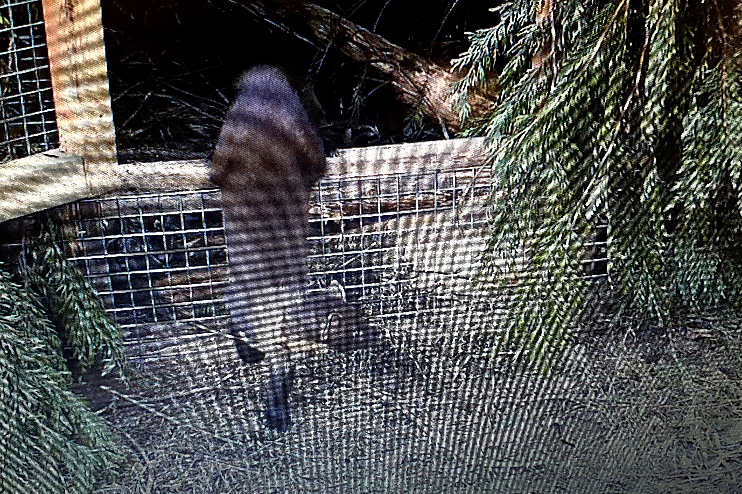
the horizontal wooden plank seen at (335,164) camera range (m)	1.8
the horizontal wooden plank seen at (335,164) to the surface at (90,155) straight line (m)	0.4
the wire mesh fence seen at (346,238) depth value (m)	1.9
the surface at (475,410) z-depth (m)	2.0
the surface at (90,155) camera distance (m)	1.7
